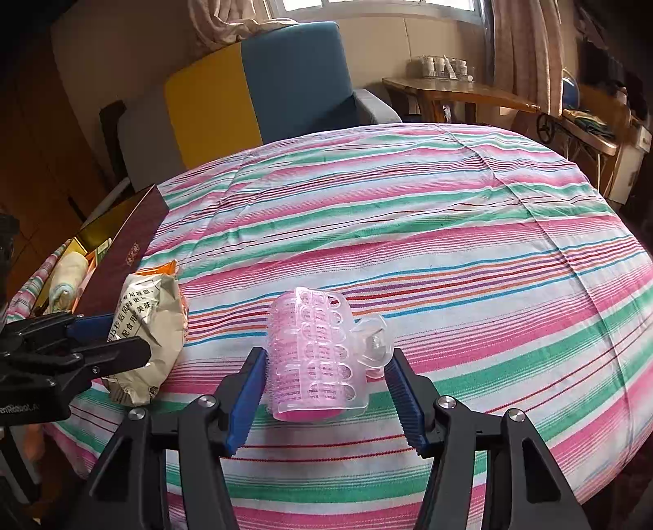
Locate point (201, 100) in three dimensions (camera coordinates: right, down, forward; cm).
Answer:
(-49.9, -75.0, 70.9)

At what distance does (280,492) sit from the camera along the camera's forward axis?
9.3 cm

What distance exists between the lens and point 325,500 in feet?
0.290

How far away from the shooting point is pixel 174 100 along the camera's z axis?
0.692 metres

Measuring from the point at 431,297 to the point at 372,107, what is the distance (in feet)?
2.000

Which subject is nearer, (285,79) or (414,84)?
(414,84)

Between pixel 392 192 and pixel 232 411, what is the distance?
0.786ft

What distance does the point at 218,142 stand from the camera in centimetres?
83.5

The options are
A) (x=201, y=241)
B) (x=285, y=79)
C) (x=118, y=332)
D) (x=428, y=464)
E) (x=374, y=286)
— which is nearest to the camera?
(x=428, y=464)

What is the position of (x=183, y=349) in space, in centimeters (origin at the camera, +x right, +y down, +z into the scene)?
(-10.6, 4.7, 16.1)

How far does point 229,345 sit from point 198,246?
5.66 inches

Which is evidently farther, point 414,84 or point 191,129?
point 191,129

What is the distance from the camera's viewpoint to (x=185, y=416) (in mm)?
65

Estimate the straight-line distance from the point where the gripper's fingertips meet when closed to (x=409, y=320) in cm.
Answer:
5.5

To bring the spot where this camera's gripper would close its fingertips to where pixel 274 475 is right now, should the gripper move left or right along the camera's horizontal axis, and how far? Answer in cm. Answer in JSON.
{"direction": "left", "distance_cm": 2.7}

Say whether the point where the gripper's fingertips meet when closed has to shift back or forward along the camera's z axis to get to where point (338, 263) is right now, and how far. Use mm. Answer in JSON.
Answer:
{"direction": "forward", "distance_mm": 59}

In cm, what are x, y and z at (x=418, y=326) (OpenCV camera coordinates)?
(5.5, 2.4, 14.1)

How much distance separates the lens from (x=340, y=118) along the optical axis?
78.4 centimetres

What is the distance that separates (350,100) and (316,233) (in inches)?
32.63

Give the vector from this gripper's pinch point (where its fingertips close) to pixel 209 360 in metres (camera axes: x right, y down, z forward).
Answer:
(-0.079, 0.014, 0.023)

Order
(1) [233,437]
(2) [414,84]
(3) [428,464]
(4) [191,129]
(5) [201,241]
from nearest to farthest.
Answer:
(1) [233,437]
(3) [428,464]
(5) [201,241]
(2) [414,84]
(4) [191,129]

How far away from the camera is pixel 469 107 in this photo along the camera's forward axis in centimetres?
87.8

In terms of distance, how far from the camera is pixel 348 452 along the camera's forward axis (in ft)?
0.339

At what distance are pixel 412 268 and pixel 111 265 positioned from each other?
0.304 meters

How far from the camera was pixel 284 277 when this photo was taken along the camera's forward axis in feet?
0.622

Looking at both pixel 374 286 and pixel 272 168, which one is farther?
pixel 272 168

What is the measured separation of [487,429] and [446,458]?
23mm
